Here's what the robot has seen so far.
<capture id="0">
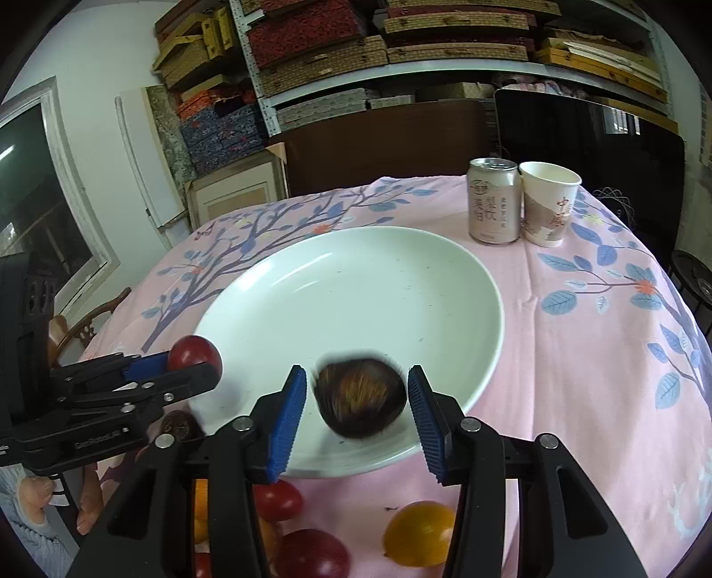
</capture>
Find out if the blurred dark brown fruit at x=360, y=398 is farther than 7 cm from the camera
Yes

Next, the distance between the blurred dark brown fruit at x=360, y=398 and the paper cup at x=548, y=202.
26.4 cm

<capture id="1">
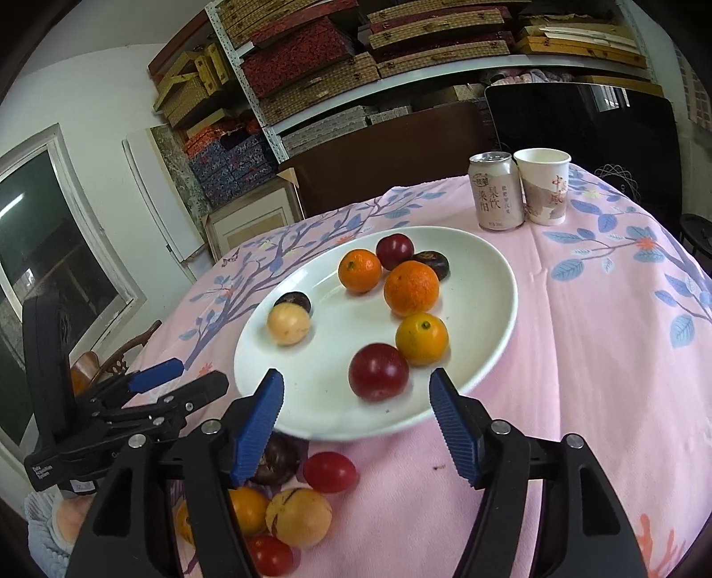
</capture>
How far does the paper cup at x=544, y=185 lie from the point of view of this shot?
23.3 cm

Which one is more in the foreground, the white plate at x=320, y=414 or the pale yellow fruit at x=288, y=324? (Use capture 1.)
The white plate

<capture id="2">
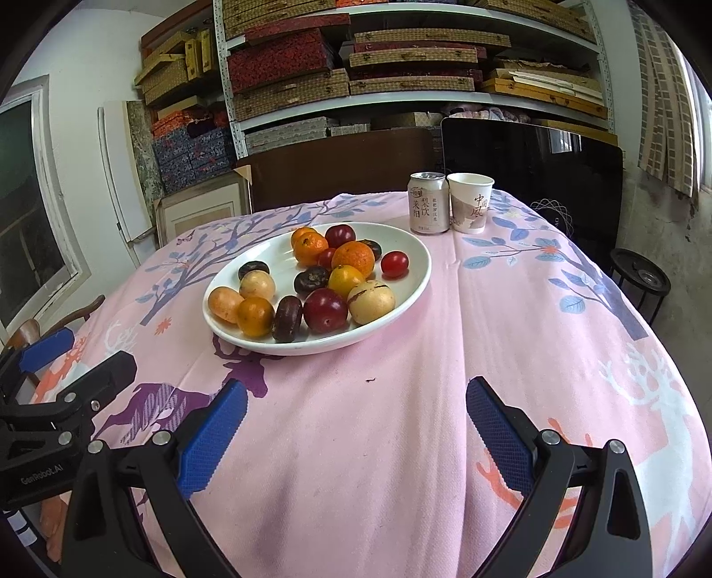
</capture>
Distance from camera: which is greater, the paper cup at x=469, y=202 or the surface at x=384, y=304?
The paper cup at x=469, y=202

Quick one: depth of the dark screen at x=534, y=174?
87.6 cm

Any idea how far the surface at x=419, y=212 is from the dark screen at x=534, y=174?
90.3 cm

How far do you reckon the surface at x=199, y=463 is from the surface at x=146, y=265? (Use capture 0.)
147.6 cm

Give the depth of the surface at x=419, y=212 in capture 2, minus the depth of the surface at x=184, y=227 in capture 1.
-89.0 cm

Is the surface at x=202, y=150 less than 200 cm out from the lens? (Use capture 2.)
Yes

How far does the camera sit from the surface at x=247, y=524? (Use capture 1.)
11.6 cm

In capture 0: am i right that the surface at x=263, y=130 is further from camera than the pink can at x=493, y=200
Yes

